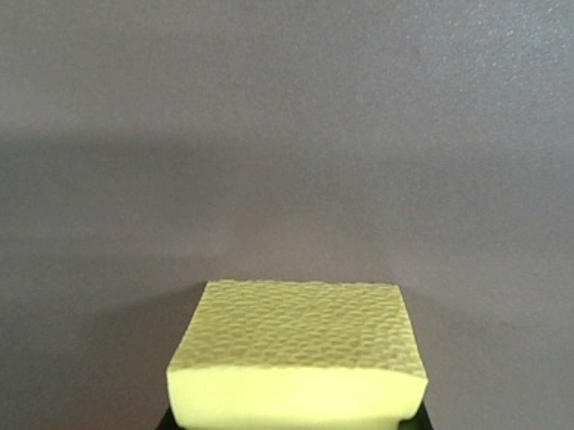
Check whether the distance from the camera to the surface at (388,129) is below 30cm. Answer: yes
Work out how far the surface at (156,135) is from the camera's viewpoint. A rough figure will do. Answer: Depth: 18cm.
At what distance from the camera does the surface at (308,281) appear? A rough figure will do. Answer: About 18cm.
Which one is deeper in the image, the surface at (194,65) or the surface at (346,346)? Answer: The surface at (194,65) is more distant.
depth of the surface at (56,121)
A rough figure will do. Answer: Its depth is about 18cm.
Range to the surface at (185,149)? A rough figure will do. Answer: The depth is 18cm.
